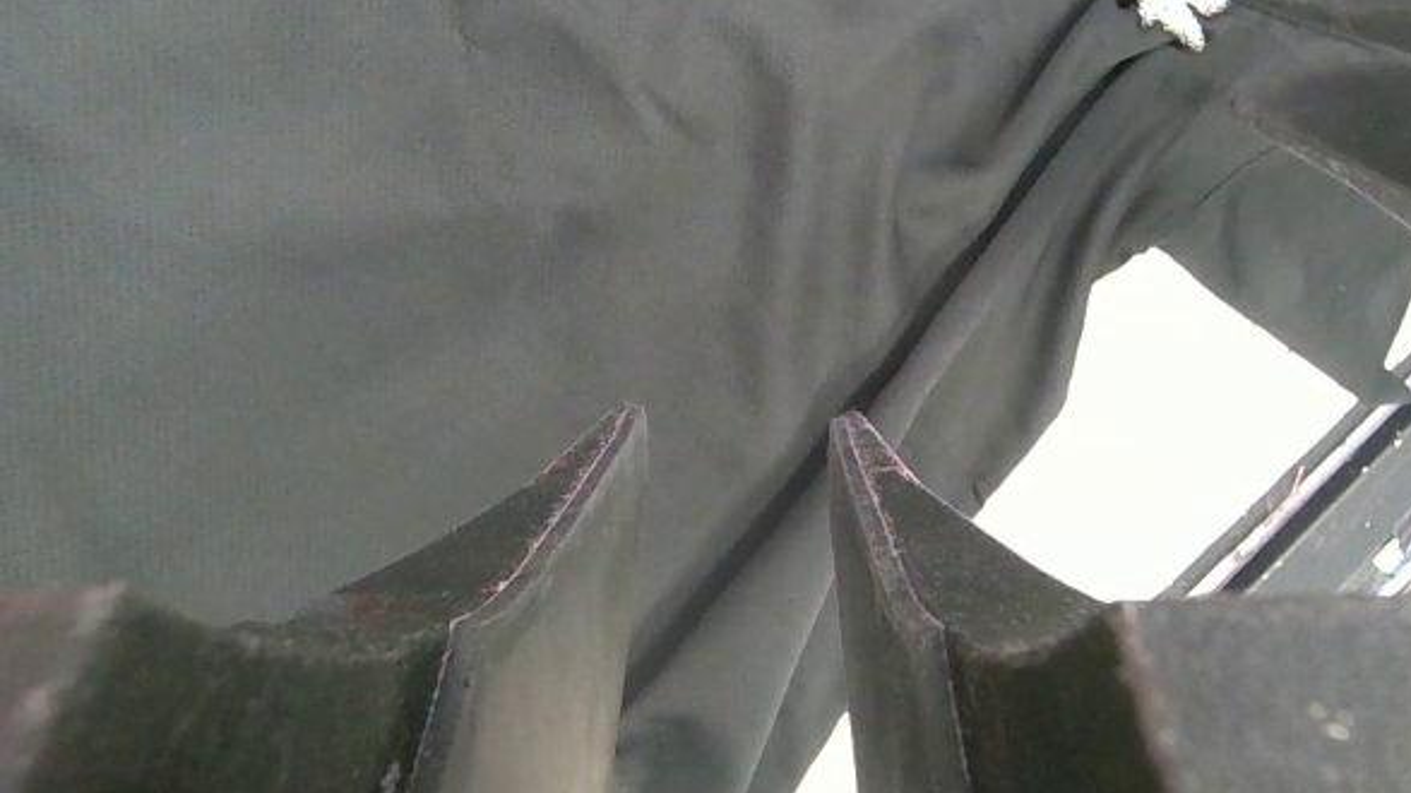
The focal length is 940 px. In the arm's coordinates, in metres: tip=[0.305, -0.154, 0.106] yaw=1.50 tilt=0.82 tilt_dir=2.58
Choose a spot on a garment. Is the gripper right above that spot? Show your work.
Garment: pixel (484, 87)
Going straight down, the gripper lands at: (584, 336)
Error right in the image ≈ -0.021 m
Error up in the image ≈ 0.059 m
Image right, in the arm's axes = (cos(yaw), sin(yaw)) = (cos(1.50), sin(1.50)) = (0.071, 0.997)
Image up, in the arm's axes = (-sin(yaw), cos(yaw)) = (-0.997, 0.071)
Move = error right × image right + error up × image up = -0.021 × (0.071, 0.997) + 0.059 × (-0.997, 0.071) = (-0.060, -0.017) m
Goal = tip + move = (0.305, -0.154) + (-0.060, -0.017) = (0.245, -0.171) m
Length of the move = √((-0.060)² + (-0.017)²) = 0.062 m
Lined up (within 0.02 m)? 0.062 ≥ 0.02, so no
